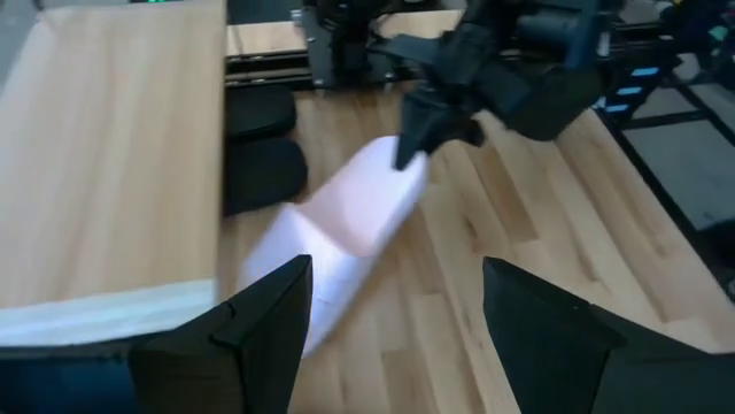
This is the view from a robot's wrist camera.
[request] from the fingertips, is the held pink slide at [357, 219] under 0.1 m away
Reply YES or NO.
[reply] NO
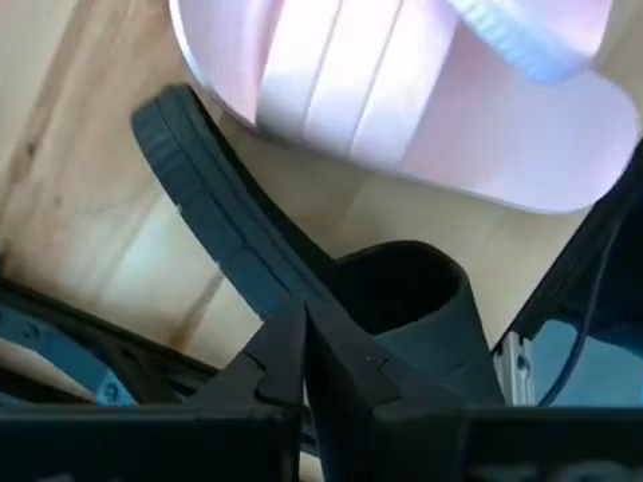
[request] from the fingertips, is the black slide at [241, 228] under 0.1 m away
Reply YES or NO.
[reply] YES
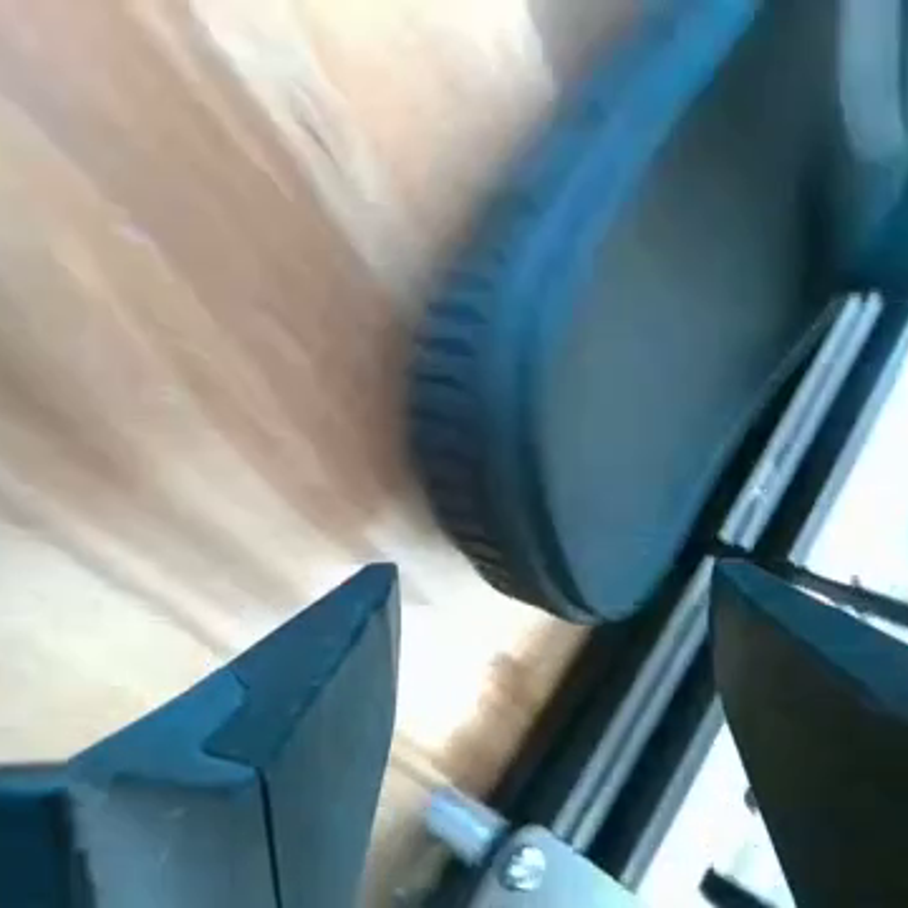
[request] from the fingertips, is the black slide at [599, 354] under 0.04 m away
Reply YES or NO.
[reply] NO
